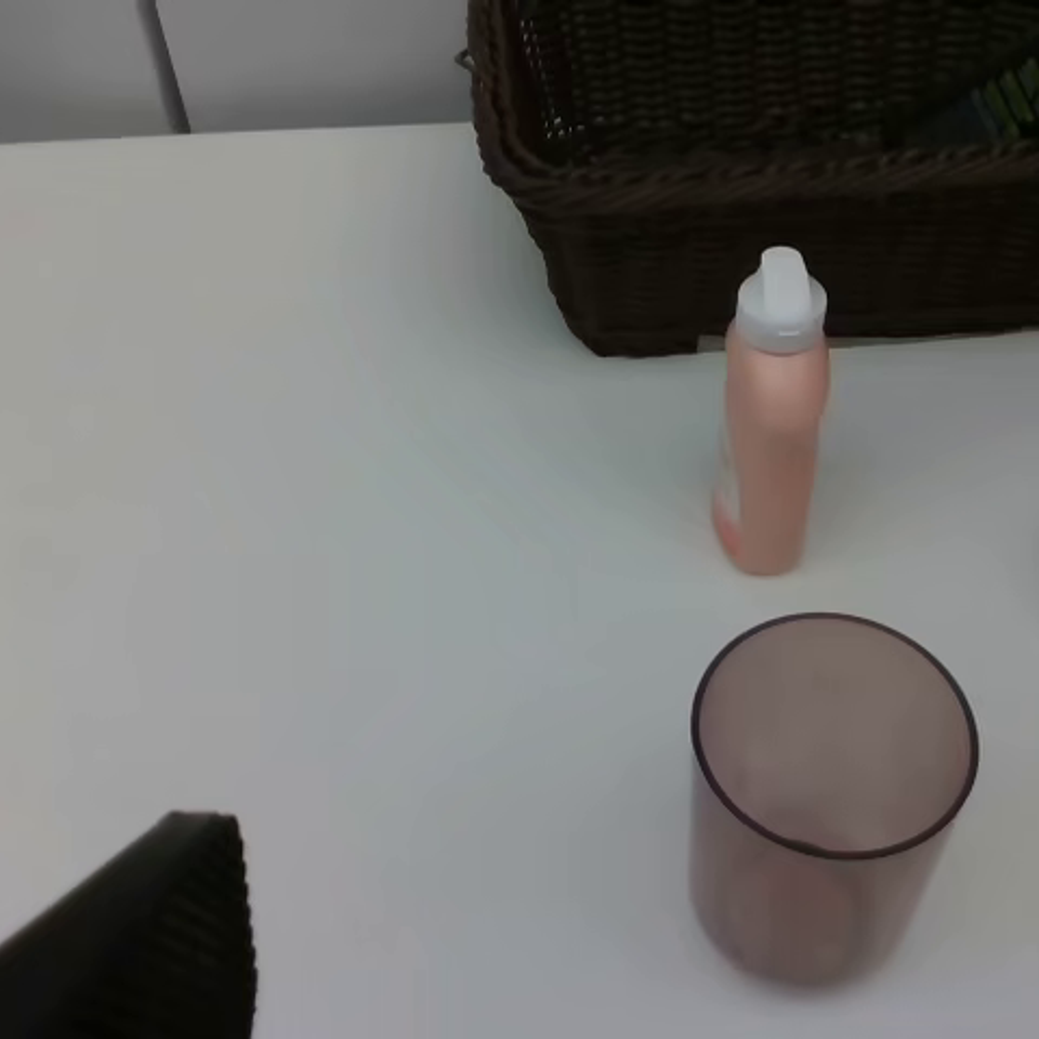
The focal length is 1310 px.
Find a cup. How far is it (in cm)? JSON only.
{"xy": [834, 804], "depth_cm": 38.9}
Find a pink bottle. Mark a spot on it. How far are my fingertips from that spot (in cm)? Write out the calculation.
Where the fingertips would meet: at (653, 847), depth ≈ 12.4 cm
Pink bottle: at (778, 433), depth ≈ 41.9 cm
Ahead = object depth - fingertip depth = 41.9 - 12.4 = 29.5 cm
Right of the fingertips ≈ 4.8 cm
Down from the fingertips ≈ -6.0 cm
Straight-line distance = sqrt(ahead^2 + right^2 + down^2) = sqrt(29.5^2 + 4.8^2 + (-6.0)^2) = 30.5 cm
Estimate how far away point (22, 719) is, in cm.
43.0
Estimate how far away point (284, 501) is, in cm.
49.2
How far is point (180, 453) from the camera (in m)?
0.51
